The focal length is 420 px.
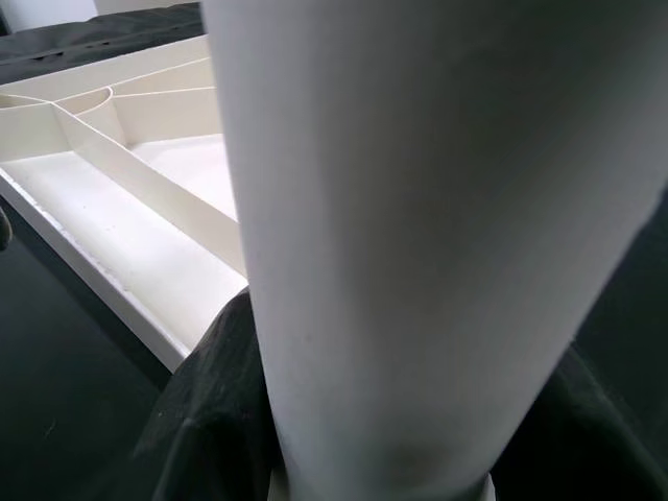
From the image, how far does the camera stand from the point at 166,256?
19.7cm

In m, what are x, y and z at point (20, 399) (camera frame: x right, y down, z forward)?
(-0.113, 0.056, 0.152)

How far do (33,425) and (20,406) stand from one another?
10mm

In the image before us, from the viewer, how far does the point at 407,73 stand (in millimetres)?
38

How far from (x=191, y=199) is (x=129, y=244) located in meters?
0.040

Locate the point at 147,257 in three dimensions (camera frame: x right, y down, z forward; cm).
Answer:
(-8.7, 0.6, 19.7)

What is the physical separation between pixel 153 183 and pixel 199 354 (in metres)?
0.176

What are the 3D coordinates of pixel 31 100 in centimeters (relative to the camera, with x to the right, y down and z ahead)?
(-20.1, -9.6, 28.1)

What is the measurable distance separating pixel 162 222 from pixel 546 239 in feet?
0.676

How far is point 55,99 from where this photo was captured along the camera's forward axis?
0.295m

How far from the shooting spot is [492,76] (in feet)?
0.122

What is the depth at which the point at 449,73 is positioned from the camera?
0.123ft

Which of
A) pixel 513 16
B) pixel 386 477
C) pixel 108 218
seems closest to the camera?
pixel 513 16

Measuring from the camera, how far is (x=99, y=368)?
160mm

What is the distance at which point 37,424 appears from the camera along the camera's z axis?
0.146m

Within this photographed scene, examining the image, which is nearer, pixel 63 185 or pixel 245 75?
pixel 245 75

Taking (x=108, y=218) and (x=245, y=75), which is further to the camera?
(x=108, y=218)

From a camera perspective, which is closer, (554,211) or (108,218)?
(554,211)

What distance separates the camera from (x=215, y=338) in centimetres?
6.4

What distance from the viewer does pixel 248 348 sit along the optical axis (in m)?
0.062

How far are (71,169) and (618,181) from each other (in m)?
0.299

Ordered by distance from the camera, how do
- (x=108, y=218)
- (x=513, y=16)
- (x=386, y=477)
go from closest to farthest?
(x=513, y=16), (x=386, y=477), (x=108, y=218)
